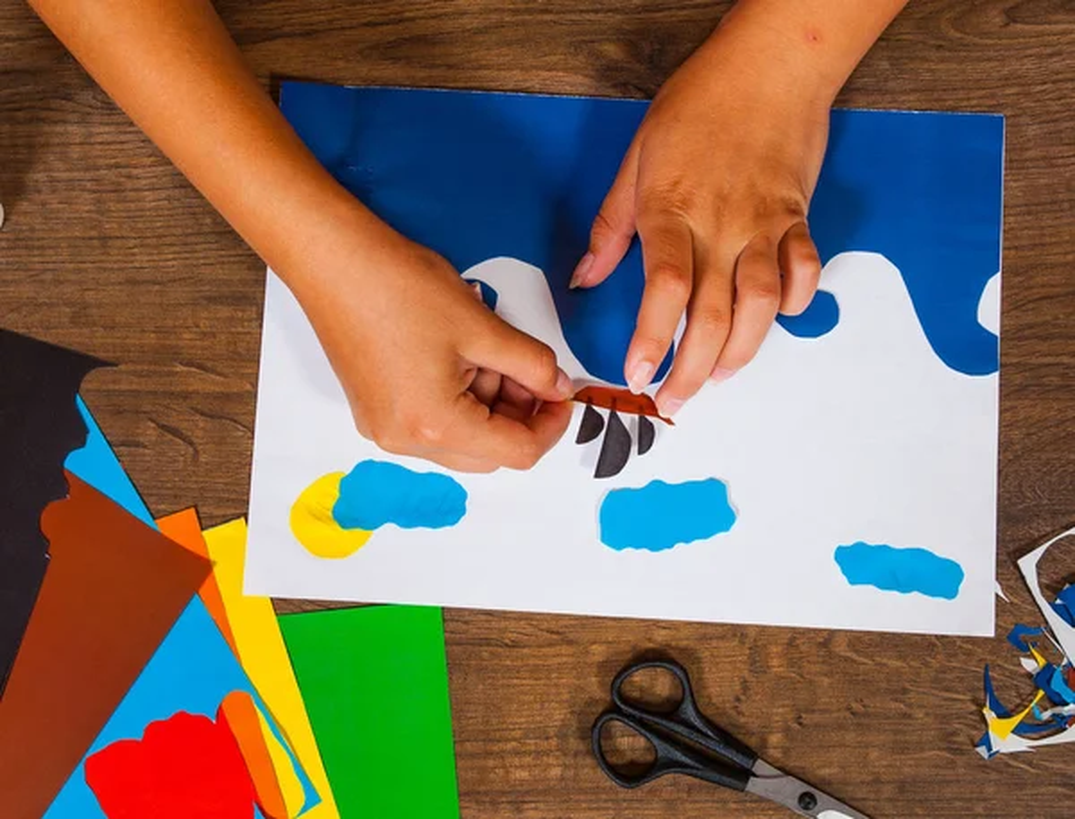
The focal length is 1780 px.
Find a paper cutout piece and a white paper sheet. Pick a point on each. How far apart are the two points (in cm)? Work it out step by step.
Paper cutout piece: at (593, 163), depth ≈ 72.3 cm
White paper sheet: at (740, 431), depth ≈ 71.7 cm
Difference across the image ≈ 12.3 cm
Depth difference = 72.3 − 71.7 = 0.6 cm
Total distance = √(difference across the image² + depth difference²) = √(12.3² + 0.6²) = 12.3 cm
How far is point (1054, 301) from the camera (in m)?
0.719
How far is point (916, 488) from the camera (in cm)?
71.5
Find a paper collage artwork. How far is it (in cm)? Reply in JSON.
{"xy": [627, 475], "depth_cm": 71.8}
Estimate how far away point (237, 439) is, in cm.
72.3
